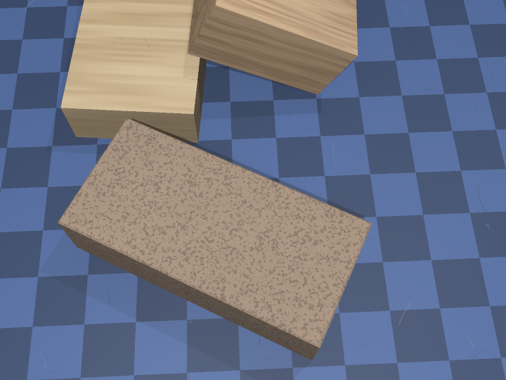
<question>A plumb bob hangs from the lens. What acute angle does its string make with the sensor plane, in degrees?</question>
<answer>65°</answer>
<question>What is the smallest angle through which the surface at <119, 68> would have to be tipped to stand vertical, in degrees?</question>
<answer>90°</answer>
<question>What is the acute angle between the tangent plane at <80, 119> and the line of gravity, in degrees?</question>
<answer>0°</answer>
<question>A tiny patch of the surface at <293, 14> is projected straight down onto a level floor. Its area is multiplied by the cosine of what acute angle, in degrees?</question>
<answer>24°</answer>
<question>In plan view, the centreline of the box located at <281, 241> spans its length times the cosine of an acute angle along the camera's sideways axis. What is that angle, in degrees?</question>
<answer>25°</answer>
